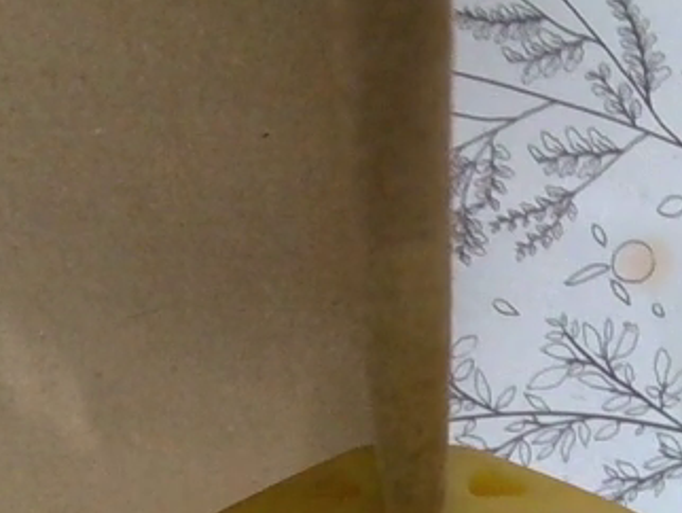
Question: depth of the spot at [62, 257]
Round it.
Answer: It's about 14 cm away.

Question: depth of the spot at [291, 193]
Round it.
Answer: It's about 13 cm away.

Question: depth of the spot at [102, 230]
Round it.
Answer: It's about 14 cm away.

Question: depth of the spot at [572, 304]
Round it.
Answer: It's about 17 cm away.

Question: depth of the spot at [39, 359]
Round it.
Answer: It's about 15 cm away.

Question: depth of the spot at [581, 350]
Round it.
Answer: It's about 17 cm away.

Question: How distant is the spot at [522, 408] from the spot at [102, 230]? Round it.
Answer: It comes to 9 cm.

